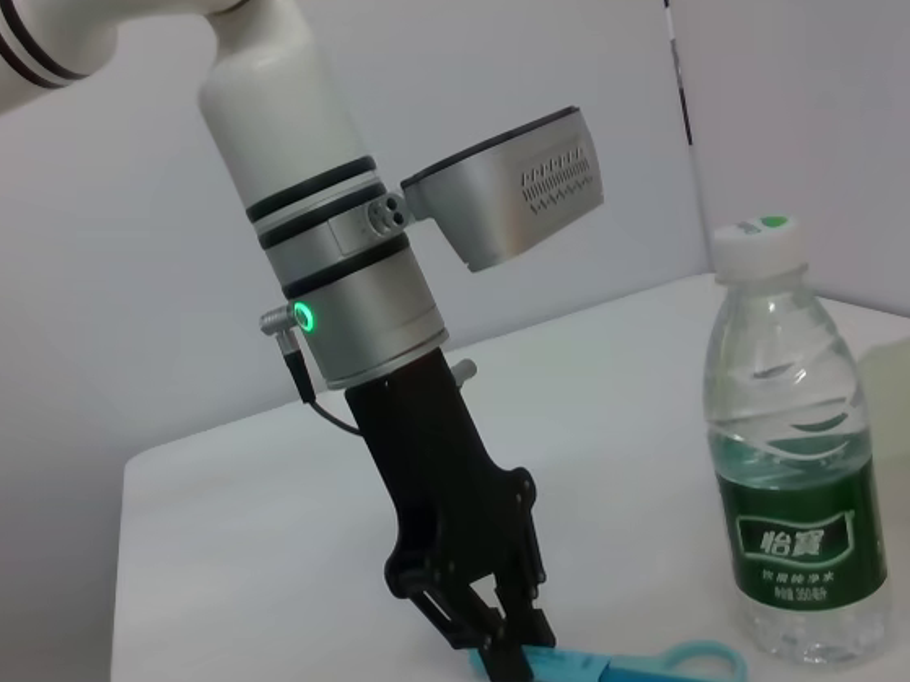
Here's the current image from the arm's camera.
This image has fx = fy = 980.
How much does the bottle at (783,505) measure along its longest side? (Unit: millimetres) 181 millimetres.
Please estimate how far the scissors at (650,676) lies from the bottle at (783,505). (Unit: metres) 0.093 metres.
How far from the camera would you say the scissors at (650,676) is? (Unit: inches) 16.3 inches.
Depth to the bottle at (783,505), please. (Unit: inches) 15.2 inches.
